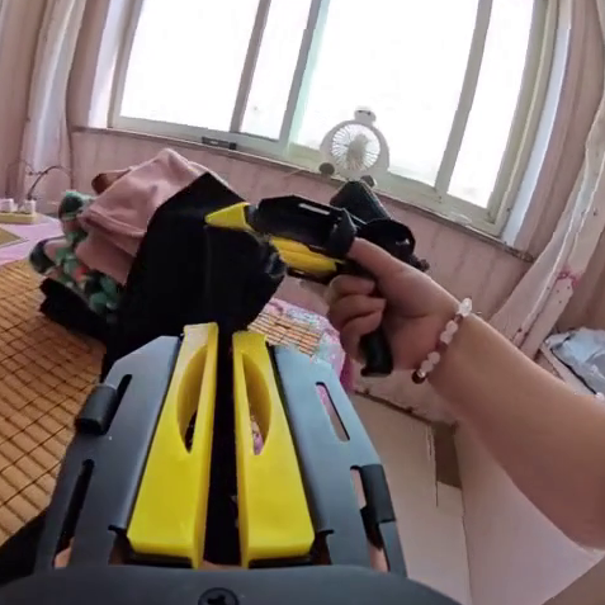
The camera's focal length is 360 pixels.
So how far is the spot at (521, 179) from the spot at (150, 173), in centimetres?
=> 175
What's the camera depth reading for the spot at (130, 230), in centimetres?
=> 60
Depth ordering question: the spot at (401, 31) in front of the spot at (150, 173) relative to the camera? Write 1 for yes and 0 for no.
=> 0
